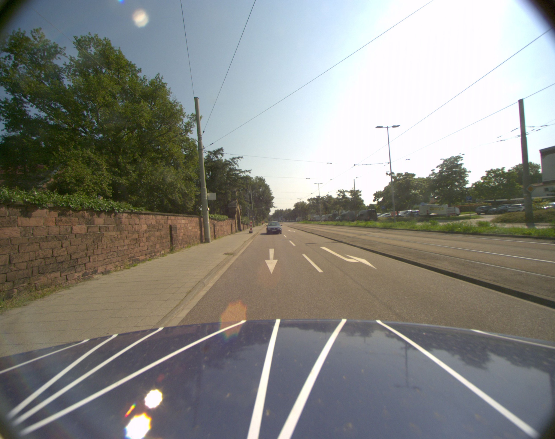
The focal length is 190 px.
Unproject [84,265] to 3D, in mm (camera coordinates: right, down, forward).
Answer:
(-5207, 1182, 5219)

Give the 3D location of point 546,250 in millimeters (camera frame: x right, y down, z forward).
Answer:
(9423, 1016, 6862)

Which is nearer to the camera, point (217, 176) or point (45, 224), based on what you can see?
point (45, 224)

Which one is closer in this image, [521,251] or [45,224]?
[45,224]

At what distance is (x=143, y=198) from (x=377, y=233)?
67.4ft

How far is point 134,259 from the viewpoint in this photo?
7079 millimetres

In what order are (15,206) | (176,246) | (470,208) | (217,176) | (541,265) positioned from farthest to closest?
1. (470,208)
2. (217,176)
3. (176,246)
4. (541,265)
5. (15,206)

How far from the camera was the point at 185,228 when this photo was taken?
37.6ft

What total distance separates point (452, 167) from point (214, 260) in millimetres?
37647

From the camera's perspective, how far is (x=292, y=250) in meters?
10.6

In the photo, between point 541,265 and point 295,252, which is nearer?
point 541,265

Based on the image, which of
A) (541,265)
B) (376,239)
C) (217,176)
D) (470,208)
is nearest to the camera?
(541,265)

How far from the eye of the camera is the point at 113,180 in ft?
51.9

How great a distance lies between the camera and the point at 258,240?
16.5 m

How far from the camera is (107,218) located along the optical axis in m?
6.06

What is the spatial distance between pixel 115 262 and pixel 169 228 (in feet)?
11.3

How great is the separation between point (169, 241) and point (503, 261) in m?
12.8

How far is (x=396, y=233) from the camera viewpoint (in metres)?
15.4

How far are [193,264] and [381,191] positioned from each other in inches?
1470

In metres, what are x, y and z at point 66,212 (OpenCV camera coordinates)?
(-5.16, -0.23, 4.73)

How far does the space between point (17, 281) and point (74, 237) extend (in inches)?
56.0

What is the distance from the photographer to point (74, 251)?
4.96 m

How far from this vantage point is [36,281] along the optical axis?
415 cm
